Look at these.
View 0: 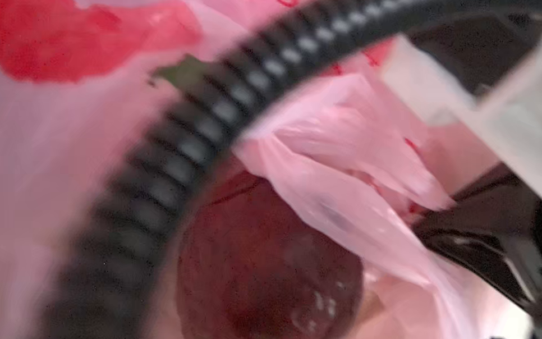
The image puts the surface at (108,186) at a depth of 61 mm.
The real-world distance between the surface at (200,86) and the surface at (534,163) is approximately 88 mm.
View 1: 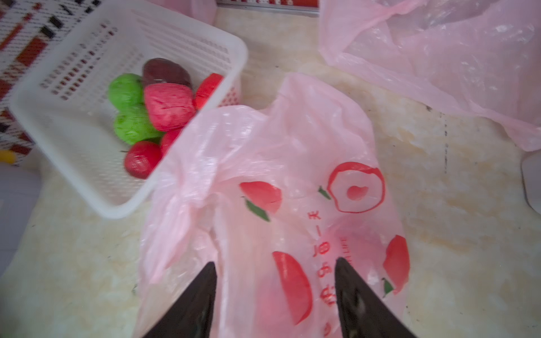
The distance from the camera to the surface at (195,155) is 182 mm.
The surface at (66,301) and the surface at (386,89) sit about 589 mm from each other.
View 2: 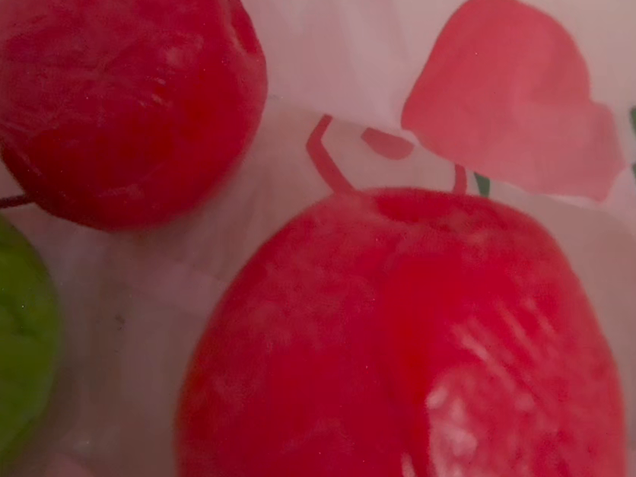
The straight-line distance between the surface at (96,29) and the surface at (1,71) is 20 mm.
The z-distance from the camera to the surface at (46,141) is 103 mm.
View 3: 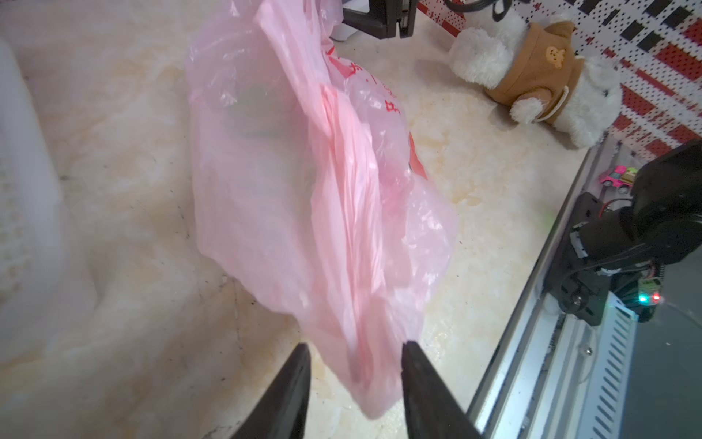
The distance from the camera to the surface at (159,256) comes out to 234 mm.
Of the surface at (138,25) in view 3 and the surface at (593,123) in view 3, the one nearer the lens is the surface at (138,25) in view 3.
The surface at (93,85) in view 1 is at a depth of 384 mm.
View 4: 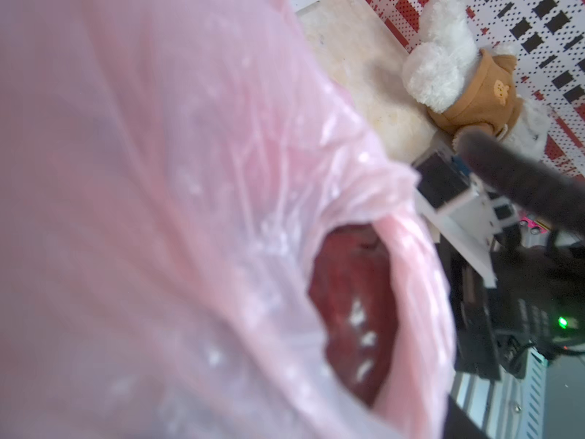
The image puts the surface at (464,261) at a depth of 184 mm.
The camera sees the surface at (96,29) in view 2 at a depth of 101 mm.
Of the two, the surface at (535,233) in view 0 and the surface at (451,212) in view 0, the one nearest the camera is the surface at (535,233) in view 0.
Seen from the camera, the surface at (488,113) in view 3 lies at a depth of 442 mm.
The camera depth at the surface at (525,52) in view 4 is 395 mm.
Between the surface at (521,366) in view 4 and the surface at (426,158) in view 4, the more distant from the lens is the surface at (521,366) in view 4.
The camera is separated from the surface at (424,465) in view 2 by 58 mm.
